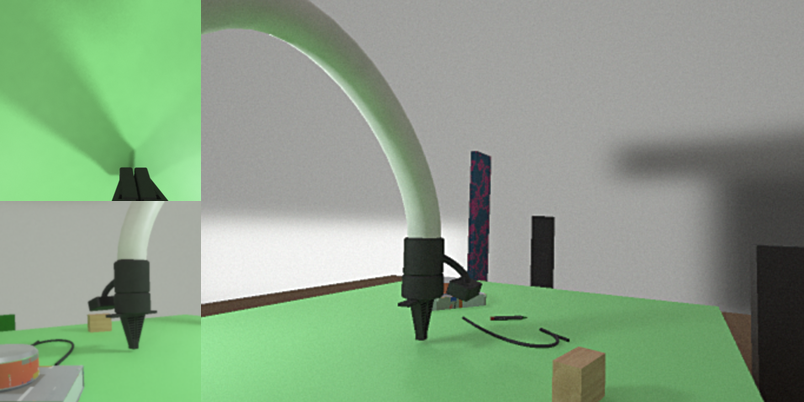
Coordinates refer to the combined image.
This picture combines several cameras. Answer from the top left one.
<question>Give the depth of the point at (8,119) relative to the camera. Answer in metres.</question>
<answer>0.093 metres</answer>
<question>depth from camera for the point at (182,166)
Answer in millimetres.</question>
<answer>97 millimetres</answer>
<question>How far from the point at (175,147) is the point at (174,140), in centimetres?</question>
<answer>0.4 centimetres</answer>
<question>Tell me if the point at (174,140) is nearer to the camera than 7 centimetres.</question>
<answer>No</answer>
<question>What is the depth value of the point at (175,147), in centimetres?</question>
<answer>9.3 centimetres</answer>
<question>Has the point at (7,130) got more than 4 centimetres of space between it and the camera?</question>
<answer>Yes</answer>
